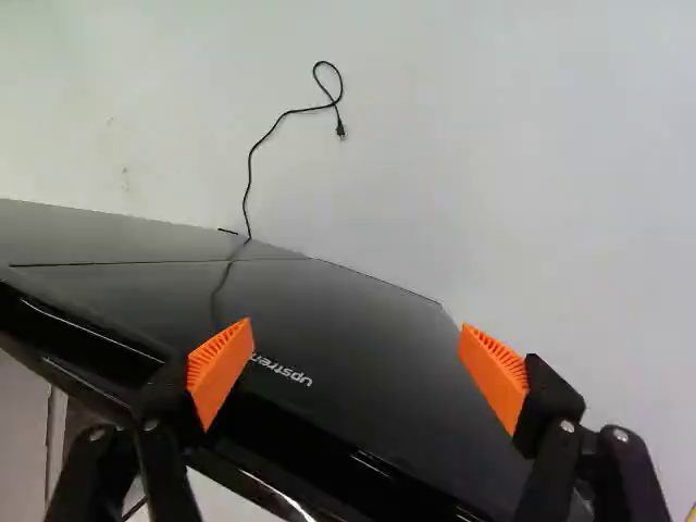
[request] Let me know the depth of the surface at (288, 89). Roughly is fine.
[reply] Approx. 96 cm
[request] Judging by depth only, is the surface at (225, 104) nearer to the viewer than the surface at (109, 481)?
[reply] No
[request] Give the depth of the surface at (112, 193) relative to the camera. Roughly is fine.
[reply] Approx. 113 cm
[request] distance from the surface at (225, 104) to the surface at (288, 89)? Roughly is fine.
[reply] Approx. 27 cm
[request] Between the surface at (112, 193) and the surface at (109, 481), how far is it? Roughly is fine.
[reply] Approx. 150 cm
